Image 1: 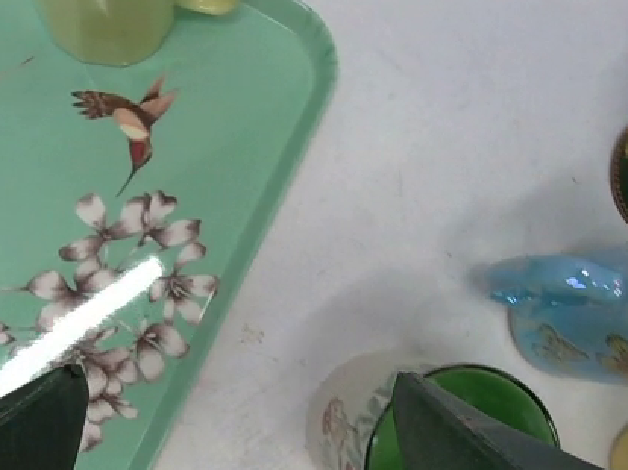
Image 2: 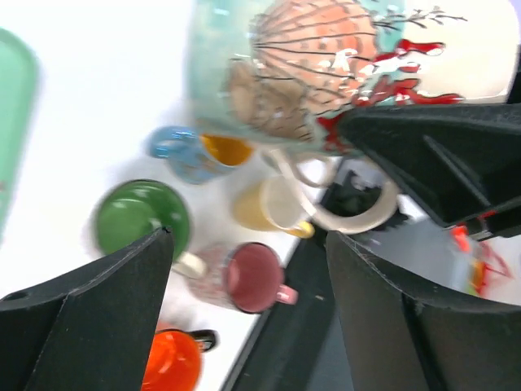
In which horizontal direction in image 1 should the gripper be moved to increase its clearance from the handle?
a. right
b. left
b
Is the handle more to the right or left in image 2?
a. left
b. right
a
